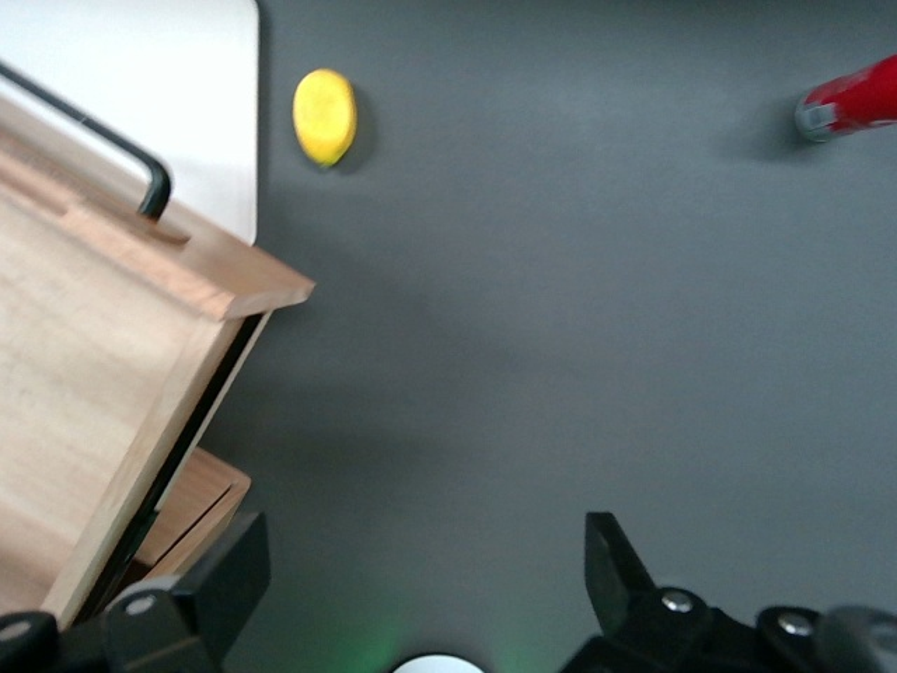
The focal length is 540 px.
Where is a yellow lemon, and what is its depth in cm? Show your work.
Position in the image: (324, 115)
Opposite edges: (325, 69), (325, 167)
Size in pixels = 167 − 69 = 98 px
Physical size ≈ 8.7 cm
Depth = focal length × physical size ÷ size in pixels = 540 × 8.7 ÷ 98 = 47.9 cm
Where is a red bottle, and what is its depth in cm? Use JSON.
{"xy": [851, 98], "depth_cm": 45.0}
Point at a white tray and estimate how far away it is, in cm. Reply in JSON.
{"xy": [170, 72], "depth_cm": 52.6}
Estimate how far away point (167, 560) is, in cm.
43.9
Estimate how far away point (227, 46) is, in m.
0.52
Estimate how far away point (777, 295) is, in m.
0.56
